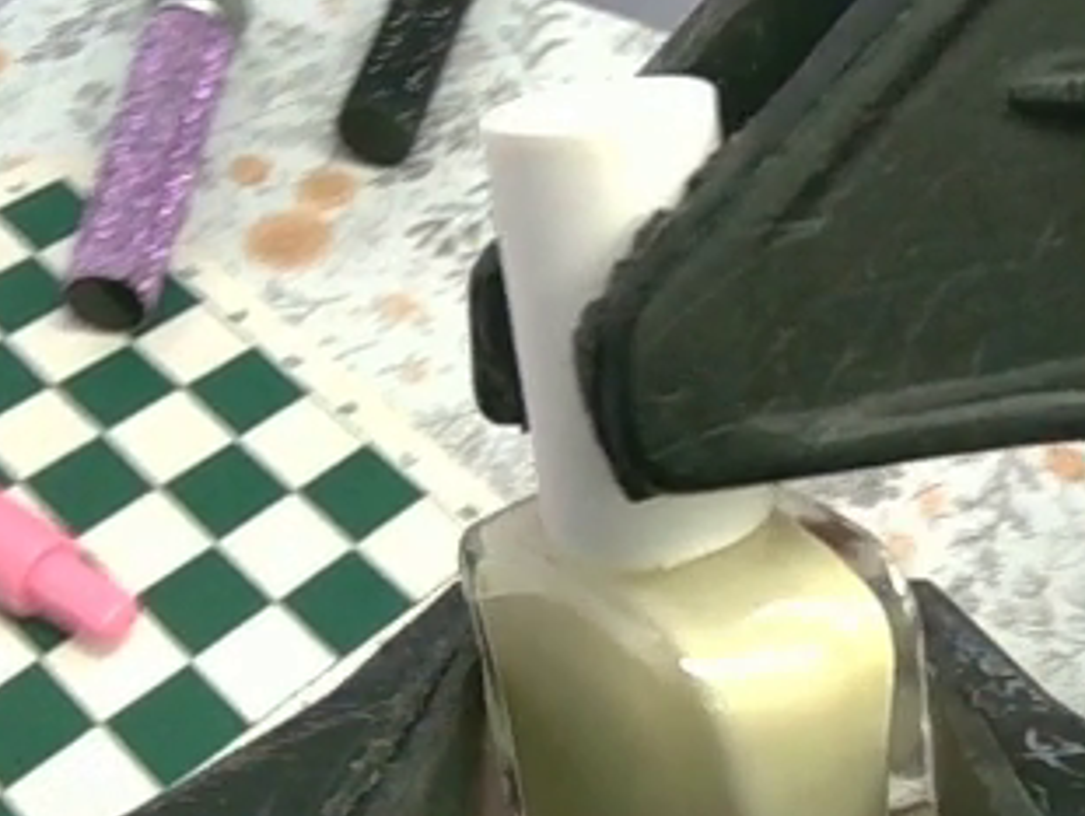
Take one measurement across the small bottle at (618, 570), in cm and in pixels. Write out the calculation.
True span: about 2.9 cm
Edges: (472, 609), (834, 515)
Apparent span = sqrt((834 - 472)^2 + (609 - 515)^2) = 374 px
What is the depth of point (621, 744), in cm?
11.2
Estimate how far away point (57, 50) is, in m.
0.768
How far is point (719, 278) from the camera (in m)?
0.092
